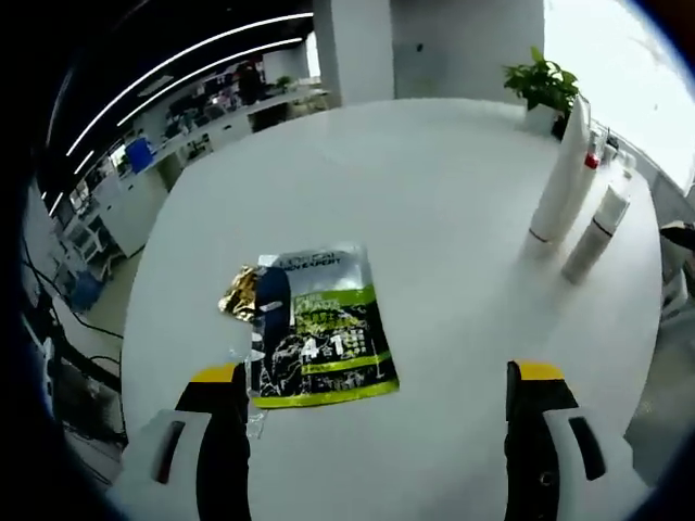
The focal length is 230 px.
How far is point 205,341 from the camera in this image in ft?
0.59

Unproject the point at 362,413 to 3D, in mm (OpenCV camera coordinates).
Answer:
(-6, 104, 140)

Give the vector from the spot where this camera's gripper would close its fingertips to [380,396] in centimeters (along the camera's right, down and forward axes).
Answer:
(1.0, 4.3, 2.3)

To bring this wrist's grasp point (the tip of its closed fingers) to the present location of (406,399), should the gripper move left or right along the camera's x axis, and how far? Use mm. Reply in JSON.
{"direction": "right", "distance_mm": 29}

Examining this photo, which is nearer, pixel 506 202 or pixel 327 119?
pixel 506 202

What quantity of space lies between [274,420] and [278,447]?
0.075 ft

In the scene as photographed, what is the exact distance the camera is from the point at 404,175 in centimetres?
34.5

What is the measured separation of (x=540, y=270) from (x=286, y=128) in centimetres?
82.9

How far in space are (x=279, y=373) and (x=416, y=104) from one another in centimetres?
104.0

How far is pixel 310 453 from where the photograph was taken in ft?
0.39

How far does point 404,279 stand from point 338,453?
0.525 feet

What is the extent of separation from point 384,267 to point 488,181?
0.823 ft

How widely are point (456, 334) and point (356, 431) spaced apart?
0.11m

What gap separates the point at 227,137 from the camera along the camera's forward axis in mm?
1491

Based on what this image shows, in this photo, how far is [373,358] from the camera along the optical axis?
16.6cm

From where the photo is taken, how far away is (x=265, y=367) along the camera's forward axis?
162 millimetres

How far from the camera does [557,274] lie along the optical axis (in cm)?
19.9

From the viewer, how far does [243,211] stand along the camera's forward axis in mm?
321

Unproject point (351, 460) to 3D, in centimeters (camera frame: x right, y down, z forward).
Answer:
(-1.3, 13.3, 11.6)

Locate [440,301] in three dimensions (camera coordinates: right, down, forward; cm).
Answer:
(6.2, 3.0, 19.5)

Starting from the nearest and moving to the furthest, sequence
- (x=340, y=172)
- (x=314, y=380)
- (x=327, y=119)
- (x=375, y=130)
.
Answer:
(x=314, y=380), (x=340, y=172), (x=375, y=130), (x=327, y=119)

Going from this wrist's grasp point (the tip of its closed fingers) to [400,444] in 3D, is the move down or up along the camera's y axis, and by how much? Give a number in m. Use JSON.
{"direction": "down", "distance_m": 0.071}

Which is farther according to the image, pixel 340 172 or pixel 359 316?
pixel 340 172

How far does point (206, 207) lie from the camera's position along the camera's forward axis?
35.3cm

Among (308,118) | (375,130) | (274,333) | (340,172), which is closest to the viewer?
(274,333)

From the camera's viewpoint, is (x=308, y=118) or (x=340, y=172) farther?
(x=308, y=118)

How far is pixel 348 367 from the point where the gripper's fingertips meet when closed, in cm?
4.8
